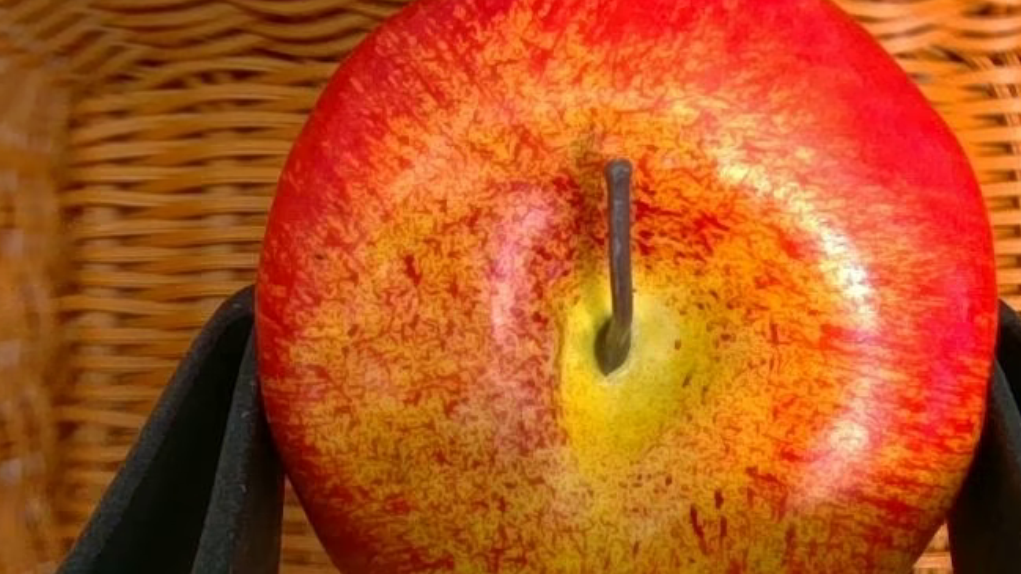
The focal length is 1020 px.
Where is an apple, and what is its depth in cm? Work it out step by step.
Pixel: (611, 510)
Endpoints: (257, 309), (995, 309)
Size in the image = 995 - 257 = 738 px
Actual size ~ 6.8 cm
Distance = focal length * actual size / size in the image = 1020 * 6.8 / 738 = 9.4 cm
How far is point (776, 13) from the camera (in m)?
0.089
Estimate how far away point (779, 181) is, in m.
0.086
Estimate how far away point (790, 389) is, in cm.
8.9
